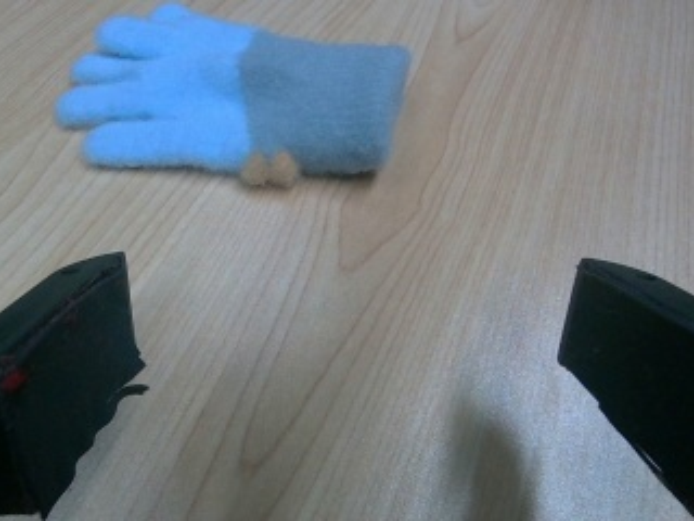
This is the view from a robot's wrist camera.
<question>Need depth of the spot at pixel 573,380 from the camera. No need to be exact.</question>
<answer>The distance between the lens and the spot at pixel 573,380 is 12 centimetres.</answer>
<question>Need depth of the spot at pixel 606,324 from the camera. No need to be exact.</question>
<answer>The distance between the lens and the spot at pixel 606,324 is 8 centimetres.</answer>
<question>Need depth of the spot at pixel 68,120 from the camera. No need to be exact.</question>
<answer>The distance between the lens and the spot at pixel 68,120 is 17 centimetres.</answer>
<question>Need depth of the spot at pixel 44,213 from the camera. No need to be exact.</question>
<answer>The distance between the lens and the spot at pixel 44,213 is 14 centimetres.</answer>
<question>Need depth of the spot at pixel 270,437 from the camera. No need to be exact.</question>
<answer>The distance between the lens and the spot at pixel 270,437 is 11 centimetres.</answer>
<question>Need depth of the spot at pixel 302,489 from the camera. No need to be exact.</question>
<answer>The distance between the lens and the spot at pixel 302,489 is 10 centimetres.</answer>
